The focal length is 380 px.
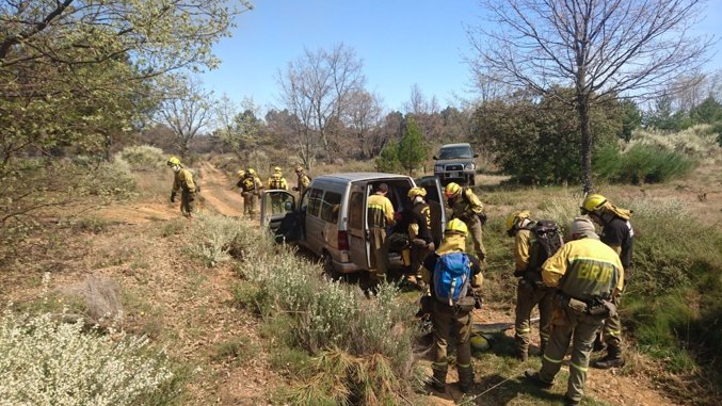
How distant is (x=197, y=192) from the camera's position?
10.4 m

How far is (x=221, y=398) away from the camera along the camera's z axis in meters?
2.98

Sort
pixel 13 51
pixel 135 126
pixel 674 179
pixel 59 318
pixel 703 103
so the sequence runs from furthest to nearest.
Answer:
pixel 703 103 > pixel 674 179 > pixel 135 126 > pixel 13 51 > pixel 59 318

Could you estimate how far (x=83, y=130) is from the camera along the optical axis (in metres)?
6.36

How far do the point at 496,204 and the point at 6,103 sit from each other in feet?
36.5

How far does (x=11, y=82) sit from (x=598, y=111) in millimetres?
16899

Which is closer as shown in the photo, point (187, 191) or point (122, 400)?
point (122, 400)

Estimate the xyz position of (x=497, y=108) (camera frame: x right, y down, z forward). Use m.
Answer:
(3.91, -2.71, 10.95)

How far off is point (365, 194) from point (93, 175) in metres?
4.51

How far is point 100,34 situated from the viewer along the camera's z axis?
5120 millimetres

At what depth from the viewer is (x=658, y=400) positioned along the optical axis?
3897mm

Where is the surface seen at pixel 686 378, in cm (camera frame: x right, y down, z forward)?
(345, 187, 406)

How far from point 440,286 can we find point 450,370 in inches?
50.6

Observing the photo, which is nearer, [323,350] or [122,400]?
[122,400]

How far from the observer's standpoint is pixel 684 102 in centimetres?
3855

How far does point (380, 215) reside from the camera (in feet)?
19.0

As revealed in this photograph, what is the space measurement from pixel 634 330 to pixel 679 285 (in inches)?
35.8

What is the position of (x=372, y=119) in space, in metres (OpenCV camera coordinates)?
(1.42, -10.06, 46.24)

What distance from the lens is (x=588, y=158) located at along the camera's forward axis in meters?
8.48

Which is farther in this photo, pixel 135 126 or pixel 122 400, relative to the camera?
pixel 135 126

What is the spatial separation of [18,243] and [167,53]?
3.70 meters

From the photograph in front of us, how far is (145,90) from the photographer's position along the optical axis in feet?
21.0

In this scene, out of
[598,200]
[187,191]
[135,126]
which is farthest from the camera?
[187,191]
